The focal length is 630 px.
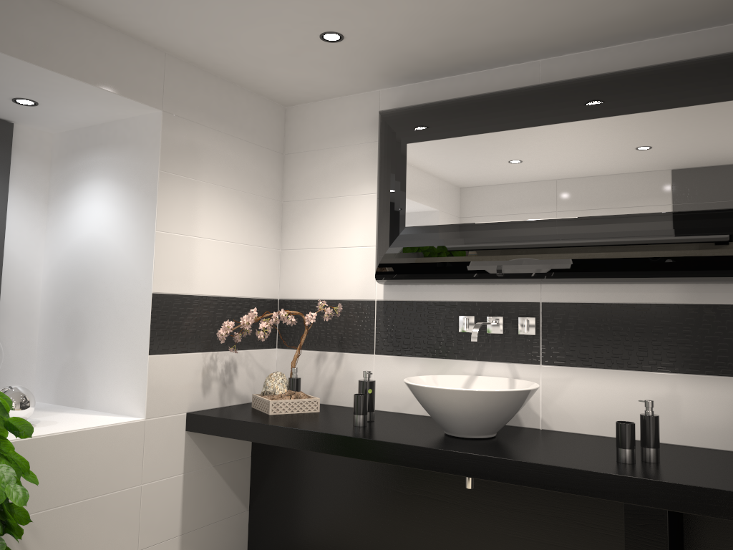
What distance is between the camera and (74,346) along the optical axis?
3.11 metres

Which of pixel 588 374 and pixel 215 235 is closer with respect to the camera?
pixel 588 374

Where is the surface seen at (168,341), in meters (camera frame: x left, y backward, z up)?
(0.91, -2.93, -0.40)

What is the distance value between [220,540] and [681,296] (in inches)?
96.2

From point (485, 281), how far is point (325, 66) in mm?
1296

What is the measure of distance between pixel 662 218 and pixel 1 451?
2.42 metres

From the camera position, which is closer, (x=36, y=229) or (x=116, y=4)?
(x=116, y=4)

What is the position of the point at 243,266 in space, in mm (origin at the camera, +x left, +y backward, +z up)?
(653, -3375, -63)

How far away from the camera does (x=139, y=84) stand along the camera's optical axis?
111 inches

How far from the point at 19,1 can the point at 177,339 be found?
1526 millimetres

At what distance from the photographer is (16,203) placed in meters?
3.19

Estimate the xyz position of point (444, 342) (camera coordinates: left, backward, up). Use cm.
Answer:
(-38, -306, -43)

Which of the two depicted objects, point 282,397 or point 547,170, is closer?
point 547,170

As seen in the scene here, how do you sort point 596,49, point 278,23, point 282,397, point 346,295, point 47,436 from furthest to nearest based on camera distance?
point 346,295 → point 282,397 → point 596,49 → point 278,23 → point 47,436

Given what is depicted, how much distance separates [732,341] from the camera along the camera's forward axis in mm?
2446

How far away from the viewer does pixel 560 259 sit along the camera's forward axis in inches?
102

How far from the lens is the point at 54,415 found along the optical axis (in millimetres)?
2828

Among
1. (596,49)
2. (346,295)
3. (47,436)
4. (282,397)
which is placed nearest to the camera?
(47,436)

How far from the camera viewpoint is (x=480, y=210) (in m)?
2.75

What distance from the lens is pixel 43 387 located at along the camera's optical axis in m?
3.21

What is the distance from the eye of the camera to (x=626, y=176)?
245 cm

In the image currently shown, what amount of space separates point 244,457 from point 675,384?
2.11 m

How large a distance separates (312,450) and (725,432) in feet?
5.29
